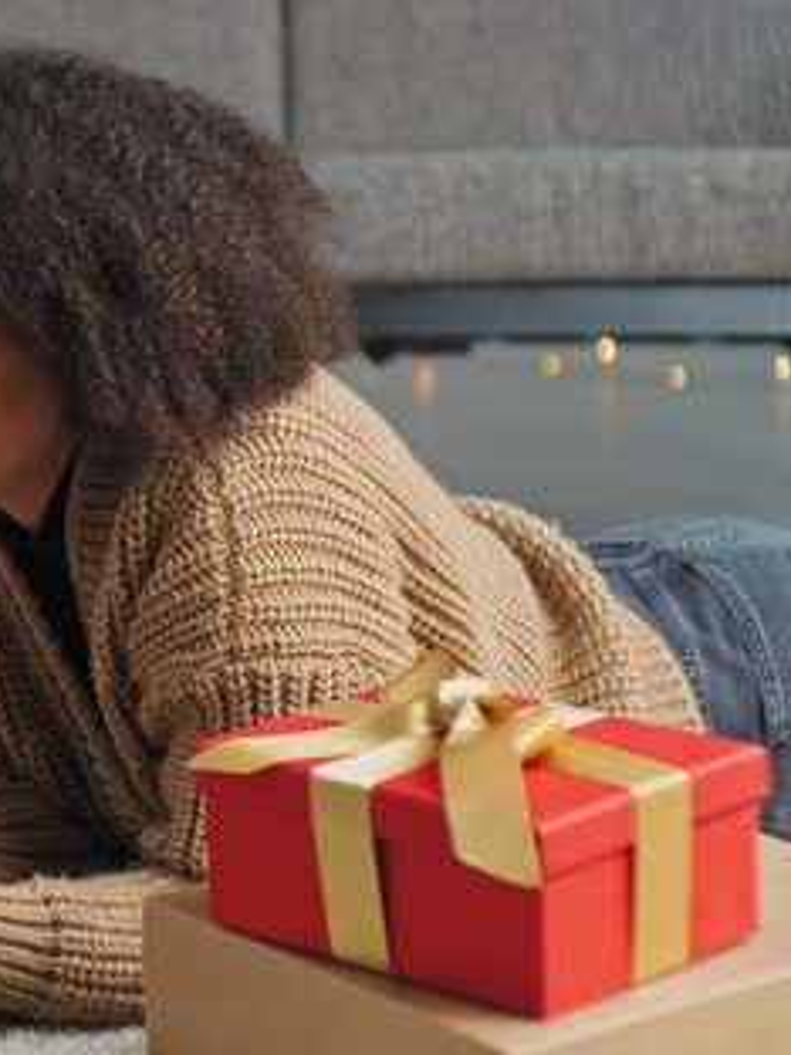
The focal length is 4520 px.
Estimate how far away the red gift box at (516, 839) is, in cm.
261.4
